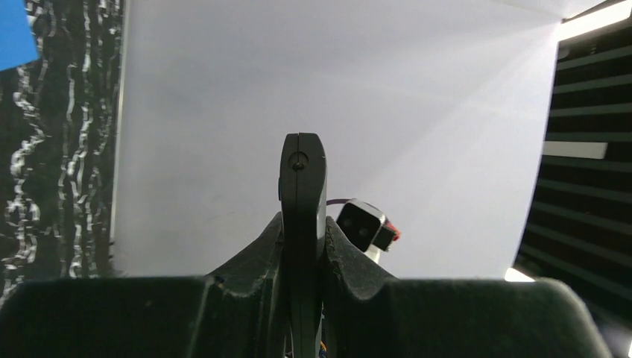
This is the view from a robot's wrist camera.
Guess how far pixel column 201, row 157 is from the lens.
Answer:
about 27.9 in
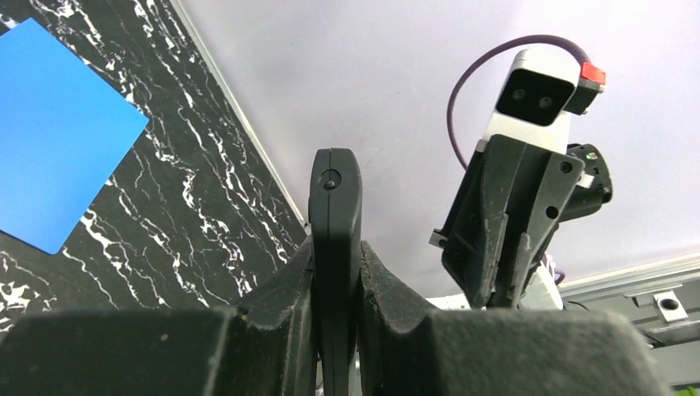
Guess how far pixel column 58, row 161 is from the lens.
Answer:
about 15.2 in
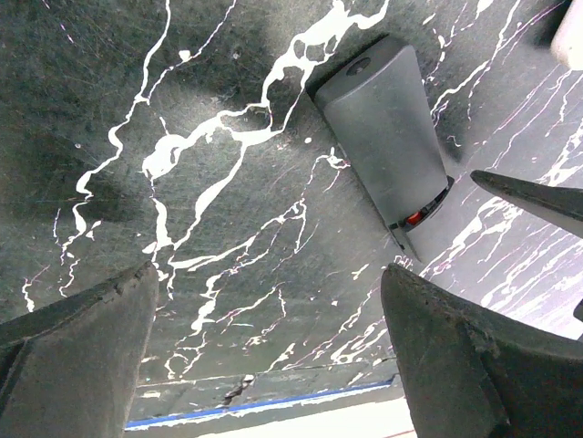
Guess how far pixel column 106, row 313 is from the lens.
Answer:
about 4.1 in
